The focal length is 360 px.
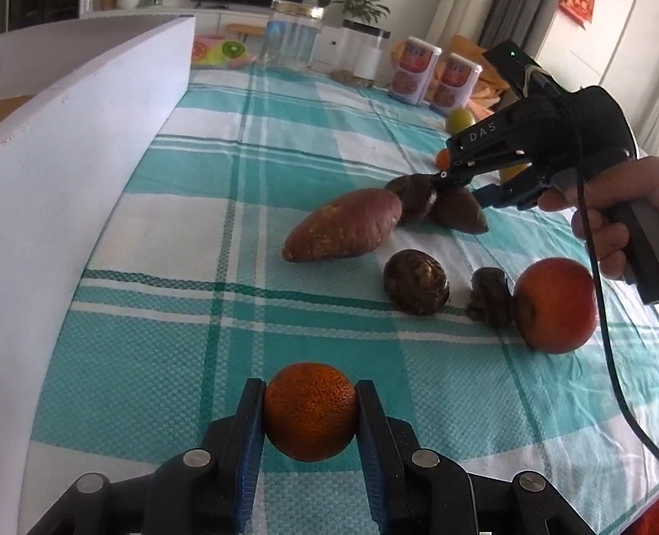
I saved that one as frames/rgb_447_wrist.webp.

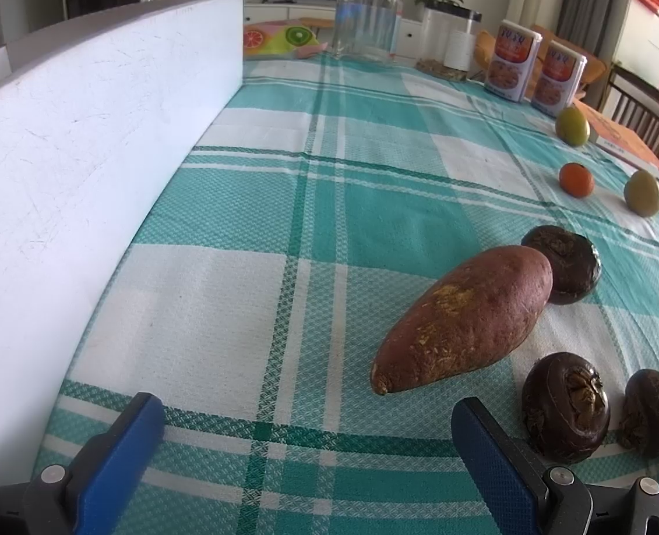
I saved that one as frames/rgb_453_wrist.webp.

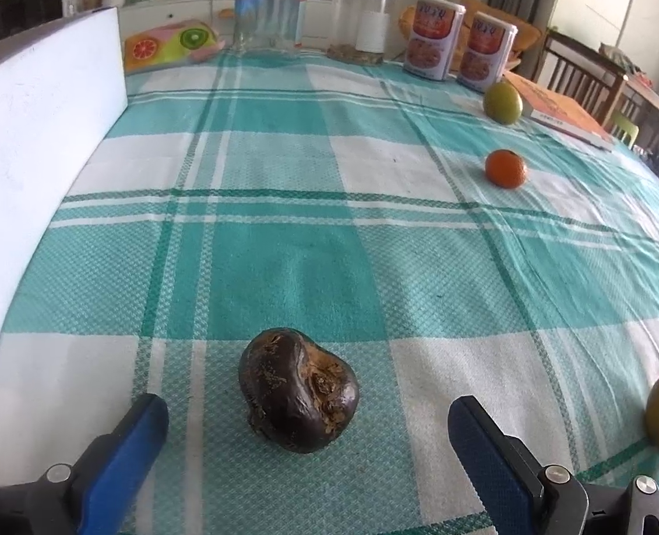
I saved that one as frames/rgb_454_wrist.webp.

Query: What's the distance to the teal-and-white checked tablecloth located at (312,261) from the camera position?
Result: 0.17m
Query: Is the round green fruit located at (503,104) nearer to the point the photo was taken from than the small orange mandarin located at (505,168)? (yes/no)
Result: no
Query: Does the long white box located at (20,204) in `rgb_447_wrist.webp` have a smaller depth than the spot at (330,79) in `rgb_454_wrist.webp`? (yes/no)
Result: yes
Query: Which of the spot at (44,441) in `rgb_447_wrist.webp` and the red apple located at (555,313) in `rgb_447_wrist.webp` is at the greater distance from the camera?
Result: the red apple located at (555,313) in `rgb_447_wrist.webp`
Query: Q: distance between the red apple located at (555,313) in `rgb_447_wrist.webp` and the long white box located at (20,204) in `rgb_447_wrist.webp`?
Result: 0.28m
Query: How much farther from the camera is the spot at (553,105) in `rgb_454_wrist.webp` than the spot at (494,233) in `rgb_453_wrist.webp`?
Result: 0.25m
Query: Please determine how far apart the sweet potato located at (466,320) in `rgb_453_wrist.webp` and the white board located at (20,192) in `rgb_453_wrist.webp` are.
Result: 0.15m
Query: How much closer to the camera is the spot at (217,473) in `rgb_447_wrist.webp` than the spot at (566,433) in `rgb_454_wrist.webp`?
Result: 0.06m
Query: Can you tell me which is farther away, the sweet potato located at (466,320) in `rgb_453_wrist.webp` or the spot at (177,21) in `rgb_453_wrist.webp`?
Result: the spot at (177,21) in `rgb_453_wrist.webp`
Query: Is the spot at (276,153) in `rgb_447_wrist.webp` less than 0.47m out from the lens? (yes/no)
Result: yes
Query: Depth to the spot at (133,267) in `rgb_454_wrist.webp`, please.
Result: 0.15m
